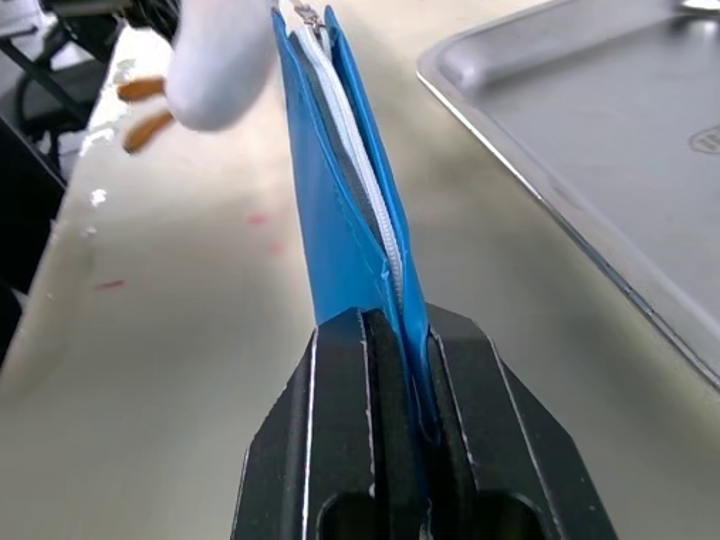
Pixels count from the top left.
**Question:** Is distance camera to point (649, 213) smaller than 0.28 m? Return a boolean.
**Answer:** True

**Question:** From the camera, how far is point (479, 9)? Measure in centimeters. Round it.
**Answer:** Roughly 42 cm from the viewpoint.

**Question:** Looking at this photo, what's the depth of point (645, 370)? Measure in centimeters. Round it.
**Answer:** It's roughly 17 cm from the lens.

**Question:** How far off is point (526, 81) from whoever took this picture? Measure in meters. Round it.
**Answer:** 0.32 m from the camera.

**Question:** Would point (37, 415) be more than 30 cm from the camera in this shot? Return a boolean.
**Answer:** False

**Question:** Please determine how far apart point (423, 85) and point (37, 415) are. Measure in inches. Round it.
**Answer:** ~10 in

